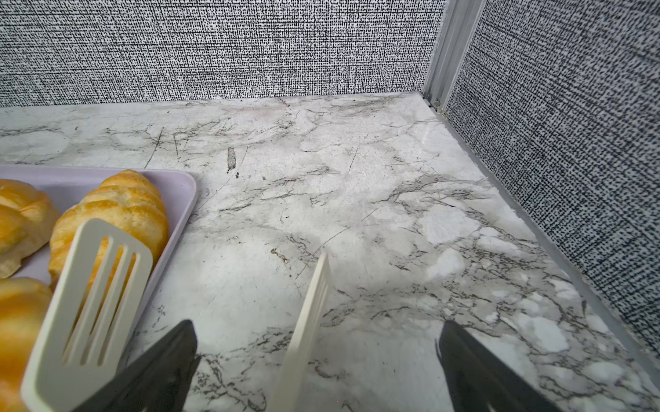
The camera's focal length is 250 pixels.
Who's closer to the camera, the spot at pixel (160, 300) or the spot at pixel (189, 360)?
the spot at pixel (189, 360)

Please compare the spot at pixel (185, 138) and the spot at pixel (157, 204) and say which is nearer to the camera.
the spot at pixel (157, 204)

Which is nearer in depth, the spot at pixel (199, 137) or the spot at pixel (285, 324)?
the spot at pixel (285, 324)

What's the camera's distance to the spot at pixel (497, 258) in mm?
216 mm

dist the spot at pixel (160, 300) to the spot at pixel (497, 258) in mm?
269 mm

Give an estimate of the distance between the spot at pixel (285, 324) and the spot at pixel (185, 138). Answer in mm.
259 mm

